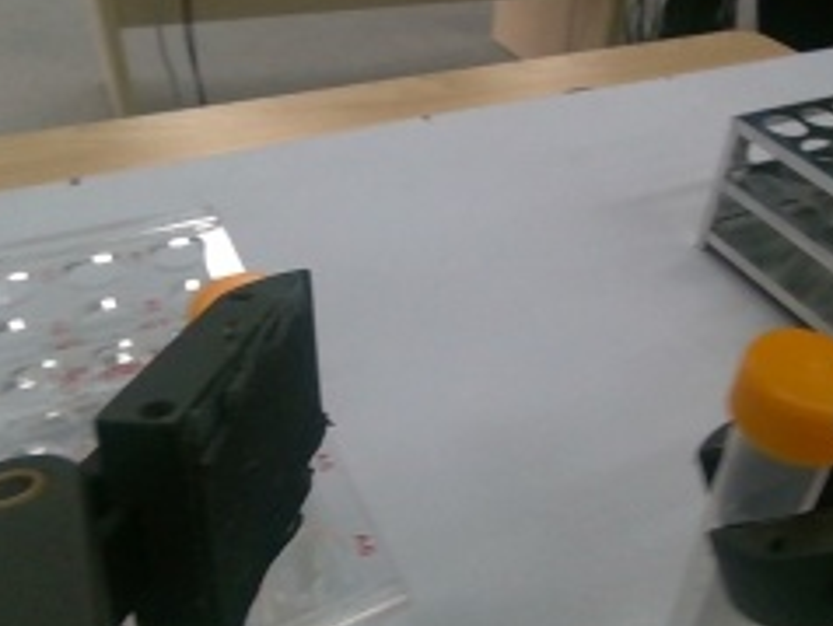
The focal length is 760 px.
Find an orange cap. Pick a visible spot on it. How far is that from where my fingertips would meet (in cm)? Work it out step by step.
Where the fingertips would meet: pixel (571, 321), depth ≈ 11.2 cm
Orange cap: pixel (789, 379), depth ≈ 11.4 cm
Ahead = object depth − fingertip depth = 11.4 − 11.2 = 0.2 cm
Right of the fingertips ≈ 3.3 cm
Down from the fingertips ≈ 0.9 cm
Total distance = √(ahead² + right² + down²) = √(0.2² + 3.3² + 0.9²) = 3.4 cm
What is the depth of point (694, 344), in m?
0.333
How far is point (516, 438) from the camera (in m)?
0.281
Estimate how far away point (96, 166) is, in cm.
43.3
